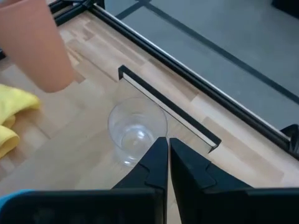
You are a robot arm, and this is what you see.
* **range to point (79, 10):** 0.65 m
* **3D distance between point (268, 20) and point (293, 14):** 0.37 m
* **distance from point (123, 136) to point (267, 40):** 2.27 m
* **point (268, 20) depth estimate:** 2.20 m
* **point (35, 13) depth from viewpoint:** 0.24 m
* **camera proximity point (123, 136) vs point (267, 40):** Point (123, 136)
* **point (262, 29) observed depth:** 2.12 m
